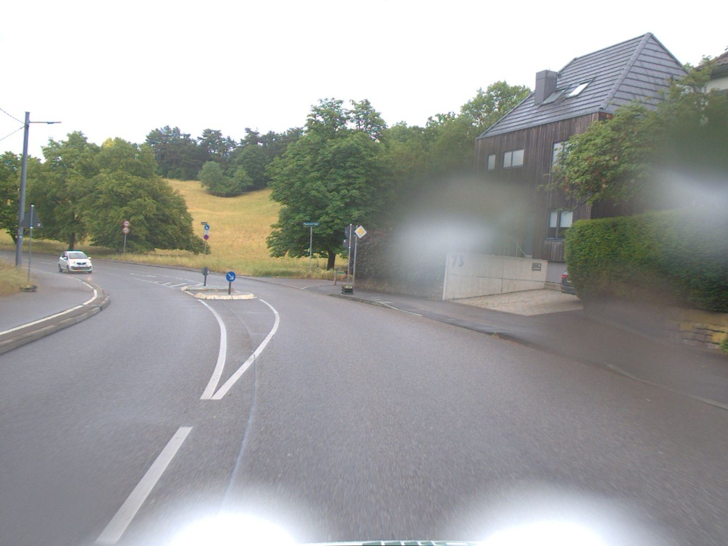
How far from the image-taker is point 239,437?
6.81 meters

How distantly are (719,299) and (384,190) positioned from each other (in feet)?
146

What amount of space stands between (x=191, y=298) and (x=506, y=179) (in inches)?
637

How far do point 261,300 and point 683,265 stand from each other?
19.5 meters

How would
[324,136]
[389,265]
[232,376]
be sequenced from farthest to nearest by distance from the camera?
[324,136] → [389,265] → [232,376]

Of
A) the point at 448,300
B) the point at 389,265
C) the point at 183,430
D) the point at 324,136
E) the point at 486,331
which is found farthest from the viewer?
the point at 324,136

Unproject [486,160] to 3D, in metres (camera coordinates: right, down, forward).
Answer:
(6.44, -5.60, 38.33)

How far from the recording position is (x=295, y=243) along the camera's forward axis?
5734 cm

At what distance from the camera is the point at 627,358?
12.3 metres

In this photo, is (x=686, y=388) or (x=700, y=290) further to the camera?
(x=700, y=290)

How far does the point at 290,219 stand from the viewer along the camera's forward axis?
55301 mm

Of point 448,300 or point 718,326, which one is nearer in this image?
point 718,326

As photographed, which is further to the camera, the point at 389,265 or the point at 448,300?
the point at 389,265

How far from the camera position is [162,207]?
3082 inches

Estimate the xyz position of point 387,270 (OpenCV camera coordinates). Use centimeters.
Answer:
(109, -13, 3416)

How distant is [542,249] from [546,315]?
1041 cm

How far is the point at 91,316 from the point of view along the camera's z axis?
1964 cm

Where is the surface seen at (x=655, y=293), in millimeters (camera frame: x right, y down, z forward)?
(6199, 415, 15463)

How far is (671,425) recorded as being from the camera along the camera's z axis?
746 centimetres

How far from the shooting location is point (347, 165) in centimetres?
5501

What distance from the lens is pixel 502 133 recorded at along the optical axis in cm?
3697

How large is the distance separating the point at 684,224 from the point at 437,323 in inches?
313

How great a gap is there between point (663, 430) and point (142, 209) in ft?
241
